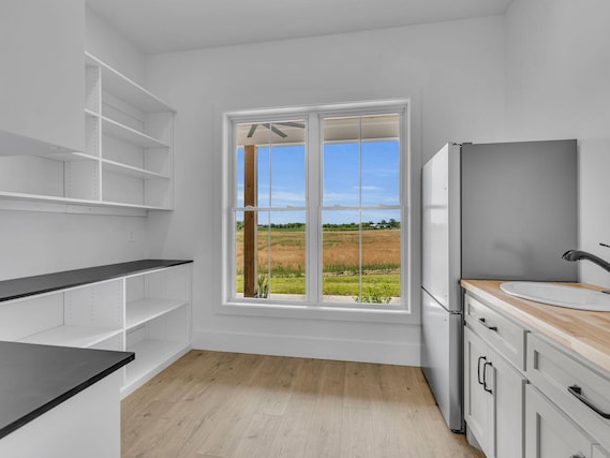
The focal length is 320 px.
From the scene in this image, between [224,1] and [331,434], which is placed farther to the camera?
[224,1]

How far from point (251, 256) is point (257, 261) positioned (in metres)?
0.08

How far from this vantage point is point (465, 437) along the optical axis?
74.4 inches

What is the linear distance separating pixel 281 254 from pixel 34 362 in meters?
2.47

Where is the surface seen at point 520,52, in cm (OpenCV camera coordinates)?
(167, -137, 247)

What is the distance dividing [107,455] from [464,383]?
1.85m

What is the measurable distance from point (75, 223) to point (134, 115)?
123cm

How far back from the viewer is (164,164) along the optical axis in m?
3.26

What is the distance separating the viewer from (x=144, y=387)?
2461mm

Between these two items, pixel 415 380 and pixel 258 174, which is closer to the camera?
pixel 415 380

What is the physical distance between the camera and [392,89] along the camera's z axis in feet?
9.47

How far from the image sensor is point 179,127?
129 inches

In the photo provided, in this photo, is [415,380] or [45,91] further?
[415,380]

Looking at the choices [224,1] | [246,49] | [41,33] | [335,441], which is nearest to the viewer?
[41,33]

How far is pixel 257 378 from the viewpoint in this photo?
8.60 ft

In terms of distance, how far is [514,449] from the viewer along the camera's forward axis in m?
1.31

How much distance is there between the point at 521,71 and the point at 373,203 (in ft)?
5.00

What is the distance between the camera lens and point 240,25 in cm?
286

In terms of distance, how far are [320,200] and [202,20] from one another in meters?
1.90

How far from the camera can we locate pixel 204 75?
3.25 meters

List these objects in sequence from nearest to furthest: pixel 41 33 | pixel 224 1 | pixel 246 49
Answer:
1. pixel 41 33
2. pixel 224 1
3. pixel 246 49

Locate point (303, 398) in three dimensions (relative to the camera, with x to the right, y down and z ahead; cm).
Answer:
(-1, 123, 231)

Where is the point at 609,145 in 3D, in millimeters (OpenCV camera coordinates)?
(1546, -424, 1614)
